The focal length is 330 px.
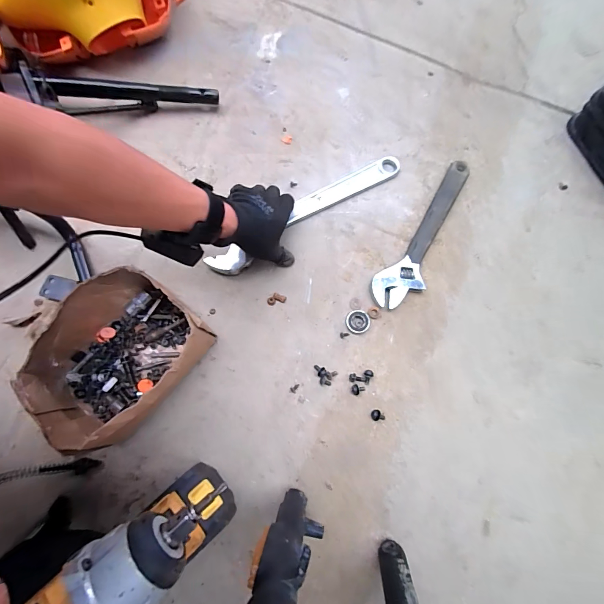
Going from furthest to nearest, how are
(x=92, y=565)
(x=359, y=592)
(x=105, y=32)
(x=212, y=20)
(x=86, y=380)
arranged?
(x=212, y=20) > (x=105, y=32) > (x=86, y=380) > (x=359, y=592) > (x=92, y=565)

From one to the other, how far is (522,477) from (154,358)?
0.539m

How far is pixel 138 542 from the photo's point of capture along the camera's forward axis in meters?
0.209

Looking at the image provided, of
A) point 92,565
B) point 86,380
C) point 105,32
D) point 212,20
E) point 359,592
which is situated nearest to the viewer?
point 92,565

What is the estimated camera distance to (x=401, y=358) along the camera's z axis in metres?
0.489

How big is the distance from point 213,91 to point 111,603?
657mm

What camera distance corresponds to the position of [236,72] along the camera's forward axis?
0.619 metres

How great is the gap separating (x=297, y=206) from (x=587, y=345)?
19.33 inches

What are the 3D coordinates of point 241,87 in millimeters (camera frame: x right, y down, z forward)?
(-112, -394, 611)

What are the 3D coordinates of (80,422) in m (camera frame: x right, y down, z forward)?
(-0.278, 0.151, 0.416)

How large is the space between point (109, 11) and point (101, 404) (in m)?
0.620

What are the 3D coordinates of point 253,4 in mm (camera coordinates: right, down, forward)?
(-97, -595, 664)

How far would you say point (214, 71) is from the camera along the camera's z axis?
618mm

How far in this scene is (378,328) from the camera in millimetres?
499

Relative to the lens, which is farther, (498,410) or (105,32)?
(105,32)

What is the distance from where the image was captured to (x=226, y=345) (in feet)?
1.626

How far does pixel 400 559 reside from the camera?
1.273 feet

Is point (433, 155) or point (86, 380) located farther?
point (433, 155)

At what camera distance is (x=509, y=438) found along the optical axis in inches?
18.16

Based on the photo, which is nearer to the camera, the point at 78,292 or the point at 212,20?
the point at 78,292

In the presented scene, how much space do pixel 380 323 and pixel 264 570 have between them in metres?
0.330

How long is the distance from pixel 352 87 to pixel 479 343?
0.503 m

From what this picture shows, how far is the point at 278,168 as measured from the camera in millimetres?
569
